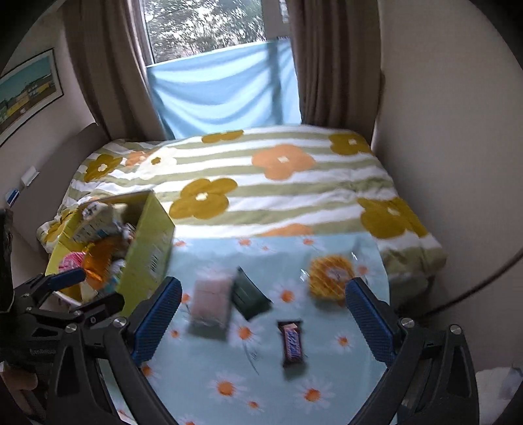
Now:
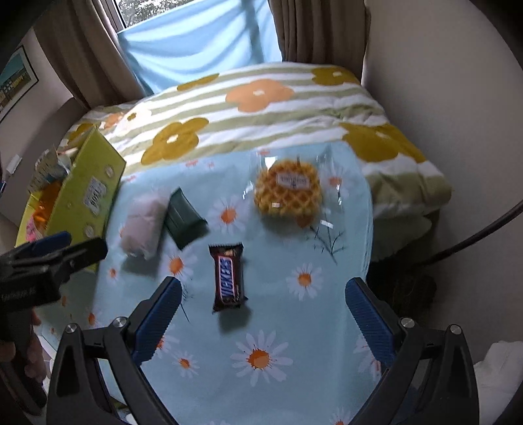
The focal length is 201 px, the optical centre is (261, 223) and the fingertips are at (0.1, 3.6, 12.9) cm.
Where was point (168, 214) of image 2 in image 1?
[234, 292]
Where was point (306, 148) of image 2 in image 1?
[341, 240]
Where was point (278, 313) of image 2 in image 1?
[326, 364]
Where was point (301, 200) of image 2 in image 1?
[342, 287]
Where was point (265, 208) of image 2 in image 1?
[319, 294]
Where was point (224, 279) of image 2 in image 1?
[291, 345]
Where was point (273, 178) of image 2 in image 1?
[323, 271]
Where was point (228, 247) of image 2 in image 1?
[292, 322]
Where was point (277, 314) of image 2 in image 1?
[325, 365]
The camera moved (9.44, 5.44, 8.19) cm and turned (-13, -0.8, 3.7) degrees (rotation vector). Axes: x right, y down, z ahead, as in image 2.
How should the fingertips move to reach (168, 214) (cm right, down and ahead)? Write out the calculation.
Match in image 1: (234, 292)
Lens distortion: too large to triangulate
Depth ~ 25.8 cm
Right of the camera ~ -13.0 cm
Down from the camera ~ -1.2 cm
From the fingertips = (right, down, depth) - fingertips = (-13.0, -1.2, 25.8) - (0.1, 3.6, 12.9) = (-13.1, -4.8, 12.9) cm
Would closing now pinch that exact spot? no
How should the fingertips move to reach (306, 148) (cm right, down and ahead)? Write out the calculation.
Match in image 1: (341, 240)
Lens distortion: too large to triangulate
Depth ~ 29.3 cm
Right of the camera ~ 7.1 cm
Down from the camera ~ -11.6 cm
From the fingertips = (right, down, depth) - fingertips = (7.1, -11.6, 29.3) - (0.1, 3.6, 12.9) = (7.0, -15.2, 16.4) cm
Would closing now pinch that exact spot? no
